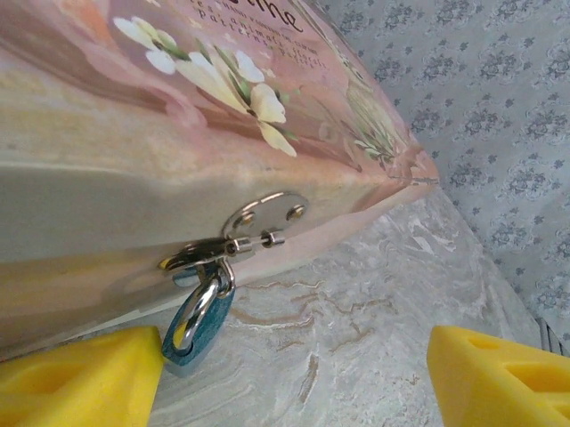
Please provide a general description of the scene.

A decorated box with a metal fastening on its front rests on a grey, marbled surface. Its pink top carries printed lettering and pale flowers, and patterned wallpaper is visible behind it. Parts of a yellow gripper appear in the lower corners of the view.

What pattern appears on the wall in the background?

The wall bears a repeating floral pattern in muted grey and blue tones.

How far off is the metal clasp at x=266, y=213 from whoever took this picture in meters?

0.078 m

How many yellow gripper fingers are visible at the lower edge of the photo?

Two yellow fingers.

